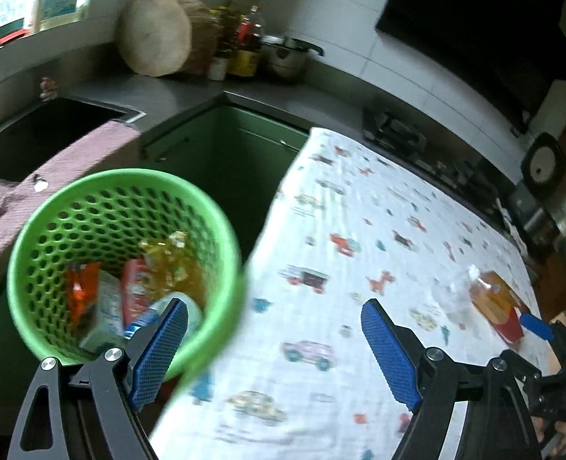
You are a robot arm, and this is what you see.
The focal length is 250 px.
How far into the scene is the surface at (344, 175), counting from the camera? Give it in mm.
473 mm
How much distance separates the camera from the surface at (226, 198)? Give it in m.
0.928 m
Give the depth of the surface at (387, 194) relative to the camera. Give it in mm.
481 mm
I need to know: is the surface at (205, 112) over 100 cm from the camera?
nope
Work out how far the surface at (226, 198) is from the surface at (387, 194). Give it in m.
0.616 m
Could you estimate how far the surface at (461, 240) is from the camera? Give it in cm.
46.8 cm
